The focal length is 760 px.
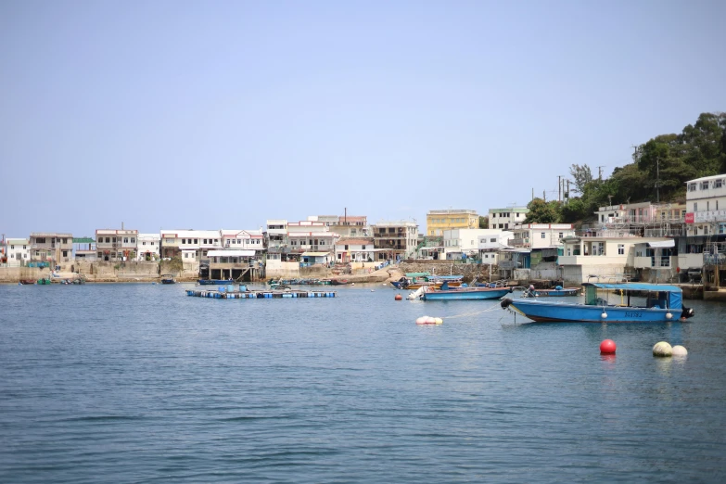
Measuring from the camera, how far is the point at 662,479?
54.9ft

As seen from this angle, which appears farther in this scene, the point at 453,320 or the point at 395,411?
the point at 453,320

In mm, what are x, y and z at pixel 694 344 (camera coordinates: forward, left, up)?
(37125, -16140, -4996)

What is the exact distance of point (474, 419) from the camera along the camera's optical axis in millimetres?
21719

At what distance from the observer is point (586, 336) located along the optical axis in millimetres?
41688

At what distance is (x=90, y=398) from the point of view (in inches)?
982

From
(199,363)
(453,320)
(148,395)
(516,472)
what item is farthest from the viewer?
(453,320)

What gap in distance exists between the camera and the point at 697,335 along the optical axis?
1603 inches

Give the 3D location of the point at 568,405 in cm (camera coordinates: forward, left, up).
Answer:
(2347, -634, -504)

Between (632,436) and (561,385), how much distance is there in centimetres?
667

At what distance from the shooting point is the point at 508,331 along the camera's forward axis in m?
44.3

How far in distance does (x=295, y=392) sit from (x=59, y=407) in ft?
24.2

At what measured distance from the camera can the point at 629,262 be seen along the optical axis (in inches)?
3022

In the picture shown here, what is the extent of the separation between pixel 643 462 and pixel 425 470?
5227 mm

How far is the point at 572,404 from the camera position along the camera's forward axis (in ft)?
77.4

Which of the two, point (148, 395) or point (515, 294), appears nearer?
point (148, 395)

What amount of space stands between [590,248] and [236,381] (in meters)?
57.5

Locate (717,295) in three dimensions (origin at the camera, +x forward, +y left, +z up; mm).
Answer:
(61438, -28580, -4302)

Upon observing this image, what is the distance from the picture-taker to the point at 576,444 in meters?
19.3

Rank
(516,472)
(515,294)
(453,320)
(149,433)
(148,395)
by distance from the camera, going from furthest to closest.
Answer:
(515,294) → (453,320) → (148,395) → (149,433) → (516,472)

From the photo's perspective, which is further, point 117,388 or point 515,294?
point 515,294

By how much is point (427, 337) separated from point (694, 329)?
50.2ft

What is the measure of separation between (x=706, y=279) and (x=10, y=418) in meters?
56.9
